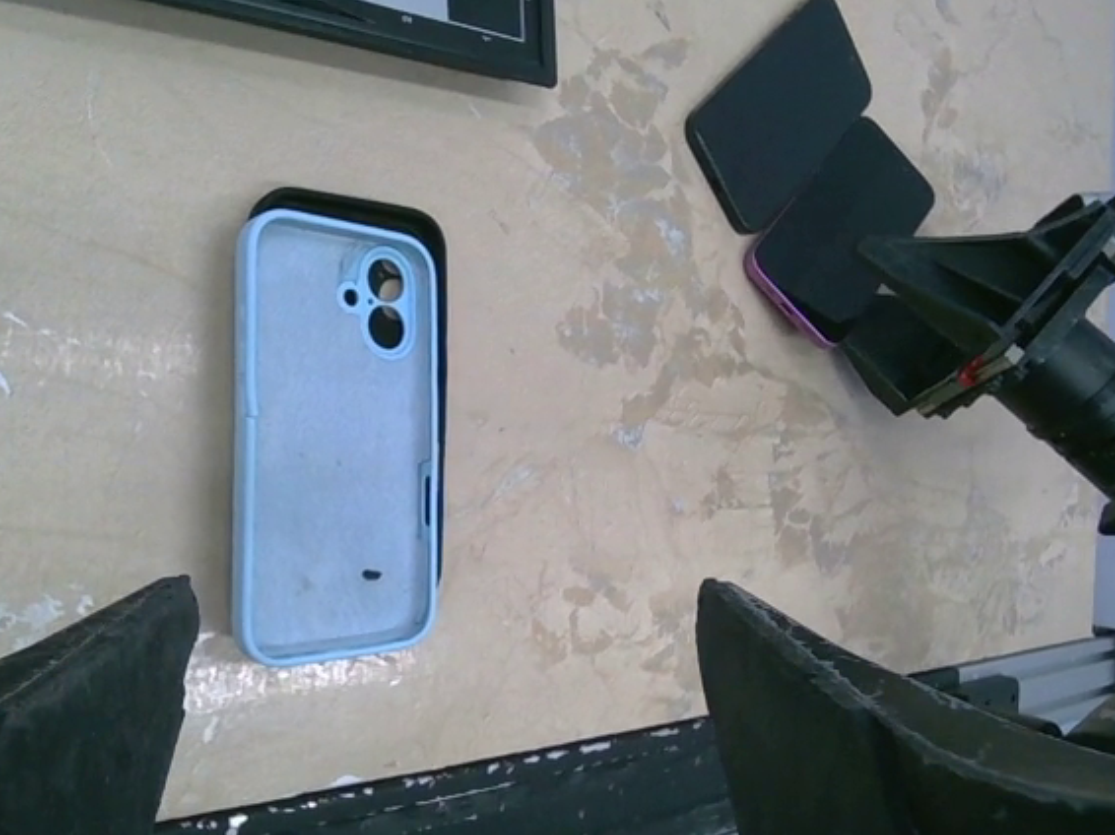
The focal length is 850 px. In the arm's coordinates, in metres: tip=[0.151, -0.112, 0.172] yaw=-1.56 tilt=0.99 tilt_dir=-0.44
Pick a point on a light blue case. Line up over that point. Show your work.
Light blue case: pixel (335, 394)
Going straight down, the gripper lands at: (189, 530)
Error right in the picture ≈ 0.046 m
Error up in the picture ≈ 0.047 m
Picture right, in the arm's axes = (cos(yaw), sin(yaw)) = (cos(-1.56), sin(-1.56)) = (0.011, -1.000)
Picture up, in the arm's axes = (-sin(yaw), cos(yaw)) = (1.000, 0.011)
Move = error right × picture right + error up × picture up = 0.046 × (0.011, -1.000) + 0.047 × (1.000, 0.011) = (0.048, -0.045) m
Goal = tip + move = (0.151, -0.112) + (0.048, -0.045) = (0.199, -0.157) m
Length of the move = √(0.048² + (-0.045)²) = 0.066 m
Already lined up (within 0.02 m)? 0.066 ≥ 0.02, so no
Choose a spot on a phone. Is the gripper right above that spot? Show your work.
Phone: pixel (771, 123)
Going straight down, the gripper lands at: (189, 530)
Error right in the picture ≈ 0.291 m
Error up in the picture ≈ 0.204 m
Picture right, in the arm's axes = (cos(yaw), sin(yaw)) = (cos(-1.56), sin(-1.56)) = (0.011, -1.000)
Picture up, in the arm's axes = (-sin(yaw), cos(yaw)) = (1.000, 0.011)
Move = error right × picture right + error up × picture up = 0.291 × (0.011, -1.000) + 0.204 × (1.000, 0.011) = (0.207, -0.289) m
Goal = tip + move = (0.151, -0.112) + (0.207, -0.289) = (0.358, -0.401) m
Length of the move = √(0.207² + (-0.289)²) = 0.355 m
Lined up (within 0.02 m)? 0.355 ≥ 0.02, so no
